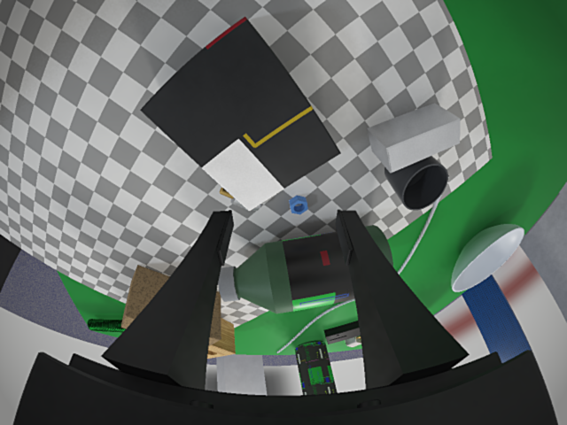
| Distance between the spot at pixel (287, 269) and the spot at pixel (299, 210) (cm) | 4.7 |
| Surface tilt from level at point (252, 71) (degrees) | 0 |
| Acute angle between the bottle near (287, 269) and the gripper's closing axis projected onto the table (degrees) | 4 |
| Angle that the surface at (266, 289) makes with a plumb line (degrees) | 40 |
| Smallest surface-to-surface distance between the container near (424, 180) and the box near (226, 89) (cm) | 5.8 |
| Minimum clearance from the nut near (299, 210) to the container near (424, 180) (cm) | 6.6 |
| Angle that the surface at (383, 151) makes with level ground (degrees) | 89 |
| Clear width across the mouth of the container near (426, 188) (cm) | 4.0 |
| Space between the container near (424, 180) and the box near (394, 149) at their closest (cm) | 0.5 |
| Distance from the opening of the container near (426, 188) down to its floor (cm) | 2.6 |
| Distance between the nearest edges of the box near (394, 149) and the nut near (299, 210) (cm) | 6.1 |
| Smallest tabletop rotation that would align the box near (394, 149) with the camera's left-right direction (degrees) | 24 |
